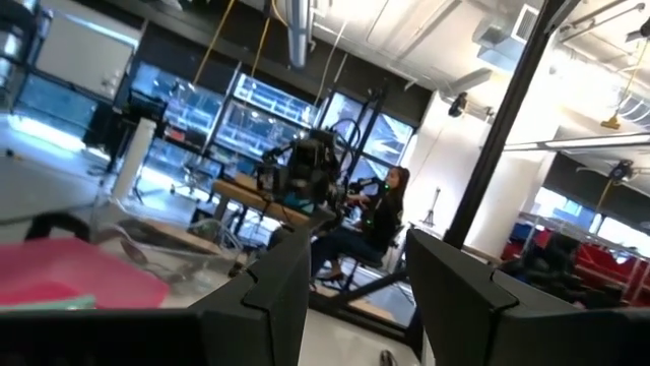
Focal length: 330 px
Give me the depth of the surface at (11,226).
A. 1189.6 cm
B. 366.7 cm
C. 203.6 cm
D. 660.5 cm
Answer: C.
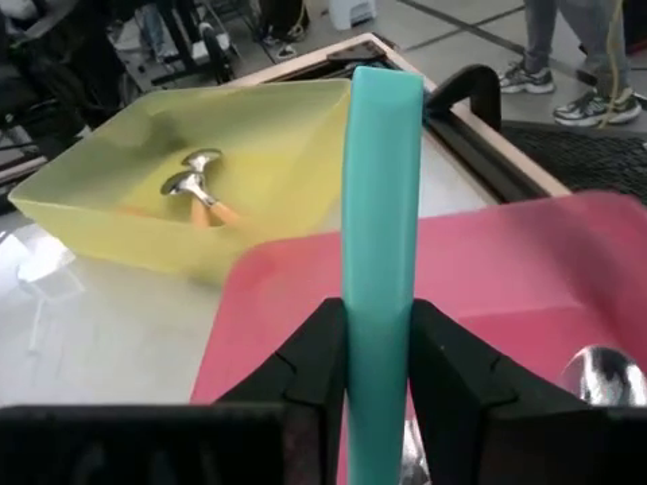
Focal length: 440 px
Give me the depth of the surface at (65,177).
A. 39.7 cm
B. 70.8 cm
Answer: A.
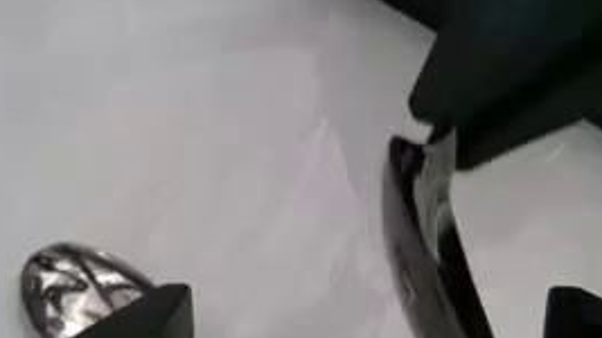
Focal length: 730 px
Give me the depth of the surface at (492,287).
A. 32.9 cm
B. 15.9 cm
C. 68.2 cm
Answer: A.
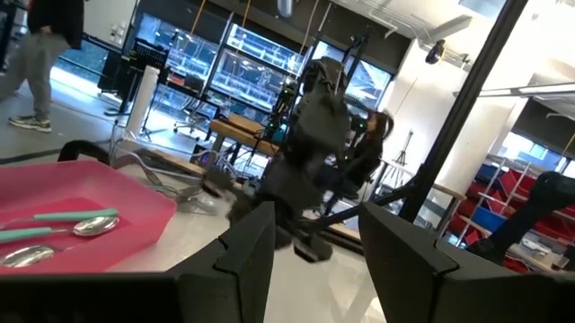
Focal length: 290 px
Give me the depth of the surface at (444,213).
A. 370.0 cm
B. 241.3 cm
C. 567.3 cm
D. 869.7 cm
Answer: A.
